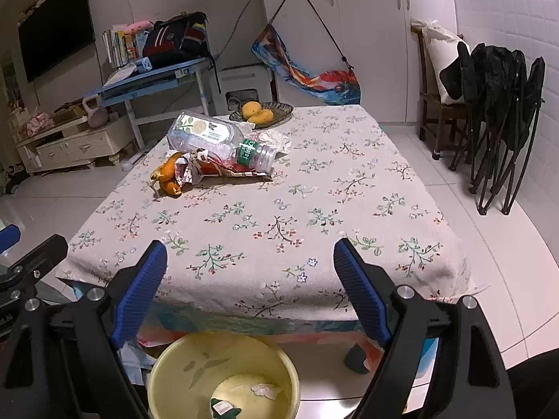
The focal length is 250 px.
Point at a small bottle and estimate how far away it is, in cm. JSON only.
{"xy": [193, 131], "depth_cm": 34.3}
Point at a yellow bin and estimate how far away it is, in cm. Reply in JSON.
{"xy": [242, 372], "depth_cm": 42.2}
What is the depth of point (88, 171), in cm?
168.1
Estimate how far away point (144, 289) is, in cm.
8.4
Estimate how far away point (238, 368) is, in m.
0.411
